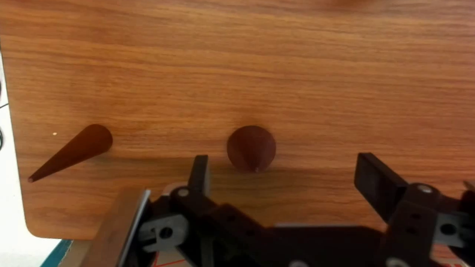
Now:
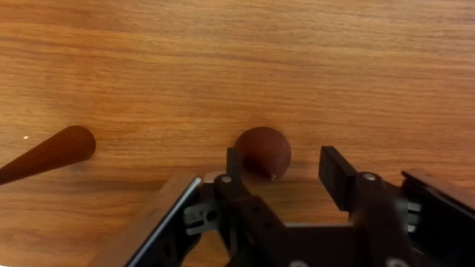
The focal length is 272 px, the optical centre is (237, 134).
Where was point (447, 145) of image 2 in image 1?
[410, 141]
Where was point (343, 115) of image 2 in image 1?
[320, 116]
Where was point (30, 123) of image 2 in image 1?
[58, 122]
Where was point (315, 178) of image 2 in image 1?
[299, 168]
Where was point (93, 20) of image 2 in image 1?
[108, 36]
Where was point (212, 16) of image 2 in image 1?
[209, 32]
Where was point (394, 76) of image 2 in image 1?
[365, 83]
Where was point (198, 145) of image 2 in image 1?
[198, 140]
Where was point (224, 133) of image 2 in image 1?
[220, 130]
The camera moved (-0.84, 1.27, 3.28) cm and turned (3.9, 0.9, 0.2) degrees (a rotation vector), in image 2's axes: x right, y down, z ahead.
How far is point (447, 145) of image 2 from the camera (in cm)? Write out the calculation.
In image 1: (410, 141)
Lens distortion: small
With the camera's turn undone = (410, 141) rotated by (-3.9, -0.9, -0.2) degrees = (405, 159)
Disparity in x = 405 - 447 = -42 px
Pixels from centre = 405 - 237 = 168 px
Depth = (focal length · move right - pixels from centre · move ahead) / disparity = (272 · (-0.84) - 168 · 3.28) / (-42) = (-228.48 - 551.04) / (-42) = -779.52 / (-42) = 18.6 cm
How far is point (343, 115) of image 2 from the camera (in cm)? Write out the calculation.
In image 1: (320, 116)
Lens distortion: small
With the camera's turn undone = (320, 116) rotated by (-3.9, -0.9, -0.2) degrees = (315, 134)
Disparity in x = 315 - 343 = -28 px
Pixels from centre = 315 - 237 = 78 px
Depth = (focal length · move right - pixels from centre · move ahead) / disparity = (272 · (-0.84) - 78 · 3.28) / (-28) = (-228.48 - 255.84) / (-28) = -484.32 / (-28) = 17.3 cm
